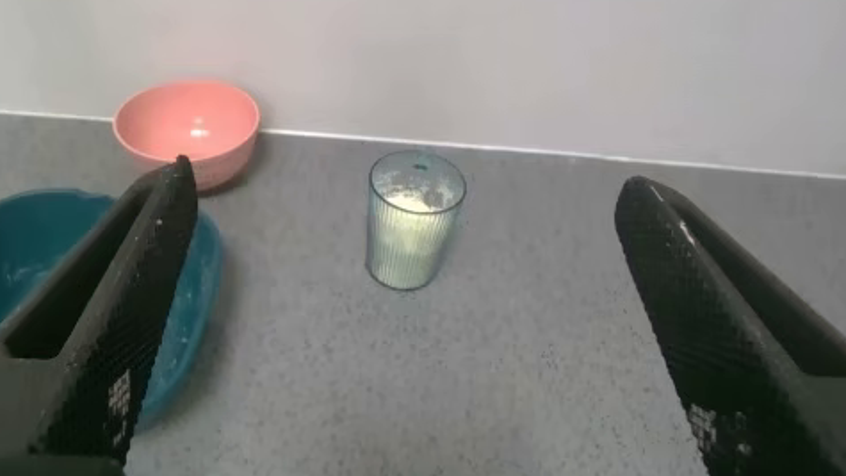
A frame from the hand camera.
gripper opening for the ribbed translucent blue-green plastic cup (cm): 7.2
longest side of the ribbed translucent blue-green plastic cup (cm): 12.5
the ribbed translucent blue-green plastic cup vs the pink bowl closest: ribbed translucent blue-green plastic cup
